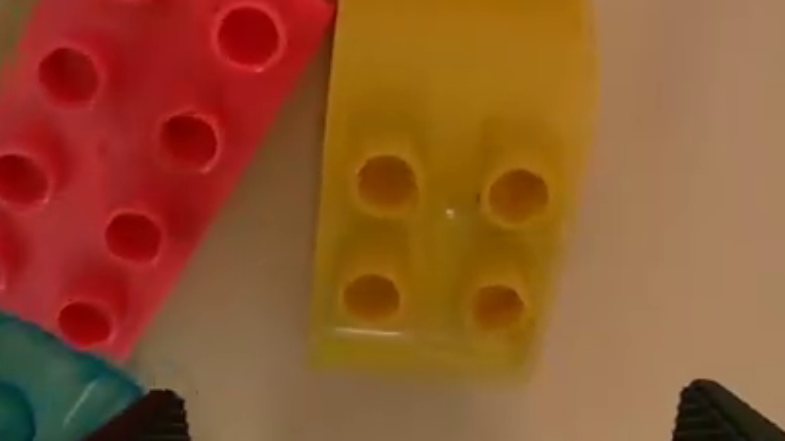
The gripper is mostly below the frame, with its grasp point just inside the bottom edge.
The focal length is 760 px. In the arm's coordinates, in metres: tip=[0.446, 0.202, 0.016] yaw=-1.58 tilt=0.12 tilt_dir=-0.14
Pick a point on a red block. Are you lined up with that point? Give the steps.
Red block: at (127, 117)
Going straight down, the gripper lands at: (432, 361)
Offset right in the image ≈ -0.039 m
Offset up in the image ≈ 0.037 m
Image right, in the arm's axes = (cos(yaw), sin(yaw)) = (cos(-1.58), sin(-1.58)) = (-0.009, -1.000)
Image up, in the arm's axes = (-sin(yaw), cos(yaw)) = (1.000, -0.009)
Move = offset right × image right + offset up × image up = -0.039 × (-0.009, -1.000) + 0.037 × (1.000, -0.009) = (0.037, 0.039) m
Target = tip + move = (0.446, 0.202) + (0.037, 0.039) = (0.483, 0.241) m
Length of the move = √(0.037² + 0.039²) = 0.054 m
Lined up (within 0.02 m)? 0.054 ≥ 0.02, so no
